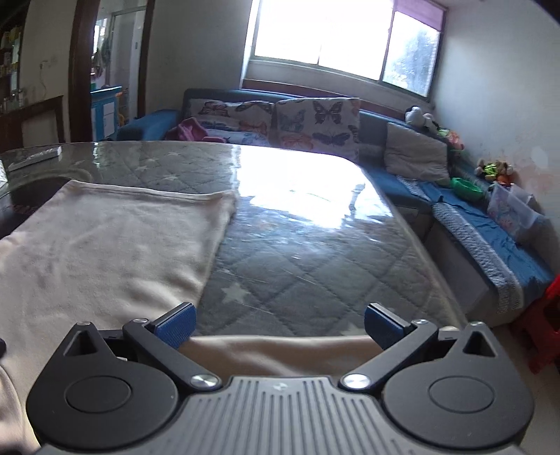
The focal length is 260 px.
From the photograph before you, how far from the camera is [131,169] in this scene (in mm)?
387

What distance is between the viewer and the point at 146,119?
4.206 ft

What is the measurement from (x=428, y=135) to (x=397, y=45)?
1.29 m

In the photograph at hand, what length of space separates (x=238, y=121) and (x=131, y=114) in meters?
3.03

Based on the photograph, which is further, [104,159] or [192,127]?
[192,127]

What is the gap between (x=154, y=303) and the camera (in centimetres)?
17.3

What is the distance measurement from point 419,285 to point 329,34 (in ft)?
9.26

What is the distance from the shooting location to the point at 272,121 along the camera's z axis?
1.67 meters

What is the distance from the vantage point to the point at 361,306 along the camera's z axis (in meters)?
0.22

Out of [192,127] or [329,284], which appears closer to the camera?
[329,284]

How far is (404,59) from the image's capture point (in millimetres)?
2104

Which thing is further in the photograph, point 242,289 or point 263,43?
point 263,43

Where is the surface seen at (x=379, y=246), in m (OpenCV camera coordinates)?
(0.120, 0.004, 0.297)

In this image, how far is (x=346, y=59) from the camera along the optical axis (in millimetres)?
2157

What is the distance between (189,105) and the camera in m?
1.58

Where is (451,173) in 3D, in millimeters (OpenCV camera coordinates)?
(1486, -605, 1828)

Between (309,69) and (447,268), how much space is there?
6.978 ft

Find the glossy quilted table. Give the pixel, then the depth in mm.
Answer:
[298,252], 265 mm
